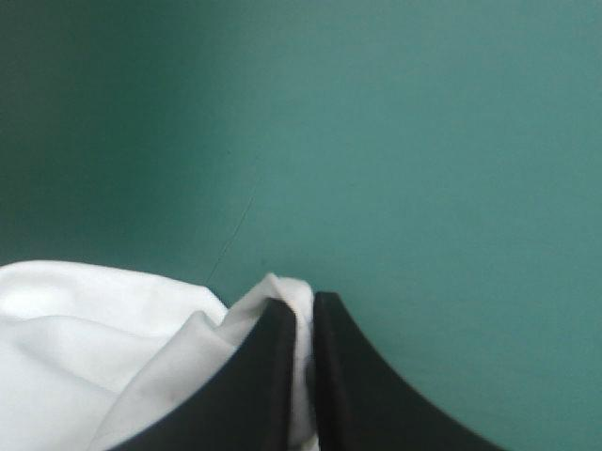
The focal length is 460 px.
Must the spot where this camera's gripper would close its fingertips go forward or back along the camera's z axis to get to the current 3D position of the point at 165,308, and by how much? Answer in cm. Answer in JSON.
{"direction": "forward", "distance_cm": 10.1}

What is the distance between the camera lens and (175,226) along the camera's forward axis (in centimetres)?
24.7

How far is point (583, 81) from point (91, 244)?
28.8cm

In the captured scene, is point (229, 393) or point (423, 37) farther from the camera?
point (423, 37)

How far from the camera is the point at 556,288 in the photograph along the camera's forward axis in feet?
0.793

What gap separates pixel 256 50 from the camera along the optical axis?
27.2 cm

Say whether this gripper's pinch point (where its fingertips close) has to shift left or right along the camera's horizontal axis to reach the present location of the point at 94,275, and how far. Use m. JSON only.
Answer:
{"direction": "left", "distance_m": 0.099}

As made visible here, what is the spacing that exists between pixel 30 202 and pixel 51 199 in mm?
11

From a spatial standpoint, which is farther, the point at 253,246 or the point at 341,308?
the point at 253,246

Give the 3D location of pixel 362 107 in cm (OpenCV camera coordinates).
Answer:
(3.6, -5.5, 26.4)

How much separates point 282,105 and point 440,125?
0.090 meters

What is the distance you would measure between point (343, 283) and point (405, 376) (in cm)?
5.4

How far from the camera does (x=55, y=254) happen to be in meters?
0.244

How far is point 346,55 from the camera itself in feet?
0.892

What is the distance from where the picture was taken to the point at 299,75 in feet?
0.881

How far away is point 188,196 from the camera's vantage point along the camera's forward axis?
251 millimetres

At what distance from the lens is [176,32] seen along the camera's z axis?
0.900 feet

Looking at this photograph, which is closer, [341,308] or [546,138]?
[341,308]

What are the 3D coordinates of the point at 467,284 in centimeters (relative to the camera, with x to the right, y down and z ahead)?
(8.7, 4.2, 24.2)

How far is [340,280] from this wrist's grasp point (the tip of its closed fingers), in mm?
121

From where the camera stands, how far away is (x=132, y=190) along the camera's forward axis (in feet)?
0.826

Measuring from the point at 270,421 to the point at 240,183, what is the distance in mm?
194

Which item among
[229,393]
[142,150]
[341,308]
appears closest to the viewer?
[229,393]

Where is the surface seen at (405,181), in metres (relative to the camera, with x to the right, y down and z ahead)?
(0.058, -0.012, 0.254)

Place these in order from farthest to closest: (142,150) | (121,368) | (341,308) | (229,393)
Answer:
(142,150), (121,368), (341,308), (229,393)

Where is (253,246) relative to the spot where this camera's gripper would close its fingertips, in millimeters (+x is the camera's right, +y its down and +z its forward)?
(-26, -9, 123)
